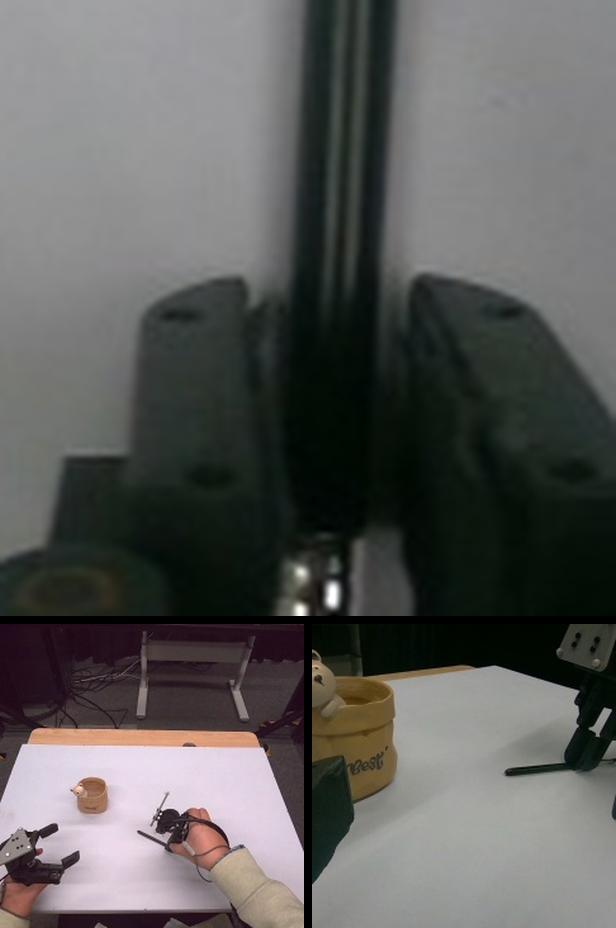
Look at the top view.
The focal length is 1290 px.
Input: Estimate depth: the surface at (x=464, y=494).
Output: roughly 0.077 m
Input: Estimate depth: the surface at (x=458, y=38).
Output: roughly 0.107 m
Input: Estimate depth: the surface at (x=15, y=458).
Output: roughly 0.110 m
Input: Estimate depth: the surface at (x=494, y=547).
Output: roughly 0.072 m
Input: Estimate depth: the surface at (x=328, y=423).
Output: roughly 0.094 m
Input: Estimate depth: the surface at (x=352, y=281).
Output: roughly 0.101 m
